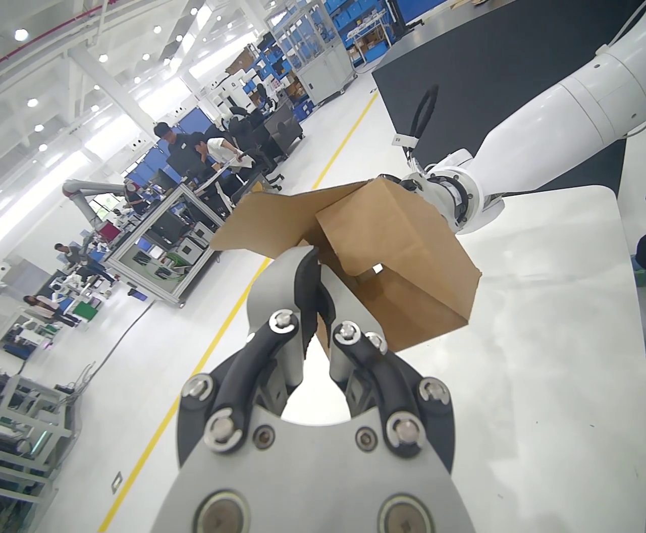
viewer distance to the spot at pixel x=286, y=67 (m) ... 6.39
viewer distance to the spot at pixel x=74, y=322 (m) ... 5.82
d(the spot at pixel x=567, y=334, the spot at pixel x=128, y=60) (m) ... 8.96
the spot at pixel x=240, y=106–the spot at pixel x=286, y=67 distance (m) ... 3.69
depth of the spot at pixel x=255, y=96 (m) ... 4.40
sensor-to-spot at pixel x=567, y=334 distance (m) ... 0.29
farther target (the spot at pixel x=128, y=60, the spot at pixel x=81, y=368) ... spot at pixel x=128, y=60
